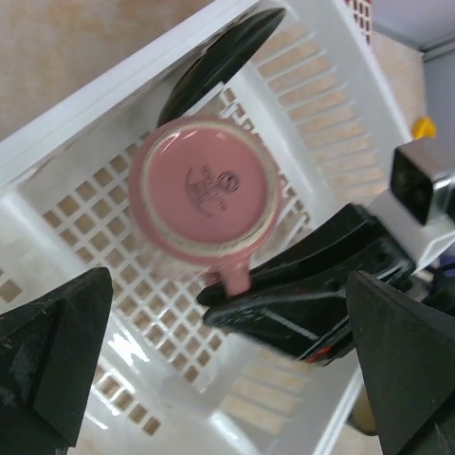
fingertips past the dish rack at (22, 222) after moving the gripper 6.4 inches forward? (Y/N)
Y
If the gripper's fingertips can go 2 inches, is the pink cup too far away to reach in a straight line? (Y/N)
Y
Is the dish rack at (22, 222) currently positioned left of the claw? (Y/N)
Y
